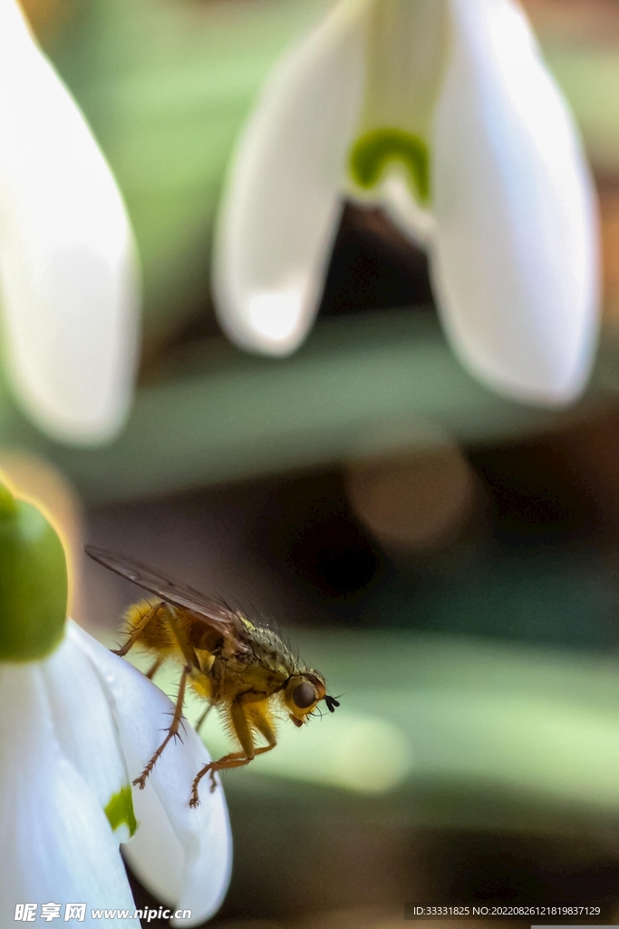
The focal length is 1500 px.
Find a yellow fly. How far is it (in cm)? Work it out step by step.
Location: (217, 664)
Opposite edges: (87, 545), (303, 724)
Span in pixels = sqrt((303 - 87)^2 + (724 - 545)^2) = 281 px
True span ≈ 1.2 cm
Depth = focal length * true span / span in pixels = 1500 * 1.2 / 281 = 6.4 cm
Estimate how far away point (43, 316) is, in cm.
4.8
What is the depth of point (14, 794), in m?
0.05
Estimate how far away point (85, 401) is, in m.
0.05
